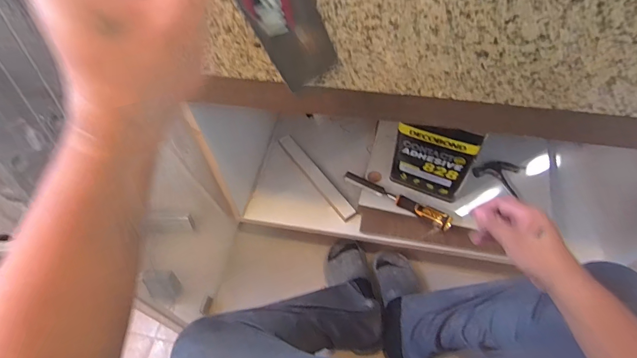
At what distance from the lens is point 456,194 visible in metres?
0.894

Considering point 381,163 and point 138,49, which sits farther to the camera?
point 381,163

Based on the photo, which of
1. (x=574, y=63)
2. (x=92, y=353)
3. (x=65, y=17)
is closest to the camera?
(x=65, y=17)

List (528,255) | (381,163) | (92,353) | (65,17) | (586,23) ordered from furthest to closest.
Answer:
(381,163), (528,255), (586,23), (92,353), (65,17)

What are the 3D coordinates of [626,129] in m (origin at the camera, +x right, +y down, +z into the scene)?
(0.411, -0.066, 0.494)

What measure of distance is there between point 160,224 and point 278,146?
0.448 m

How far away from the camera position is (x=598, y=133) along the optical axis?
1.652 ft

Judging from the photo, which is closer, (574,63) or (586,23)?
(586,23)

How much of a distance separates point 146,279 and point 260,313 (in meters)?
0.424

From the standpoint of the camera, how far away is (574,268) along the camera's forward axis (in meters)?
0.410

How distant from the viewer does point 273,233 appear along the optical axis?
1.087 metres

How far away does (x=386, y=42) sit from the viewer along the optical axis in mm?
415

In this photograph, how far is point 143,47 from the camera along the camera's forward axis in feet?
0.541

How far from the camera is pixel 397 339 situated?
81.2cm

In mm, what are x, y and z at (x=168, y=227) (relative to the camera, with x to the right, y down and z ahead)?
(-461, 147, 1137)

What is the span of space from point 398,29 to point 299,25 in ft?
0.667

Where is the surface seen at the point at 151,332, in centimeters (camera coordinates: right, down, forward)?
(-44.8, 41.1, 99.2)

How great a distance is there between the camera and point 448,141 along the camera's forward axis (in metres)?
0.736

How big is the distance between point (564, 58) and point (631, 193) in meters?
0.562

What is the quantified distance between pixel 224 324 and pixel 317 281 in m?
0.404

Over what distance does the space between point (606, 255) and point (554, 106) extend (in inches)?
23.12

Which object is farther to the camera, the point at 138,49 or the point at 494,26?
the point at 494,26

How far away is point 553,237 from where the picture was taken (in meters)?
0.431
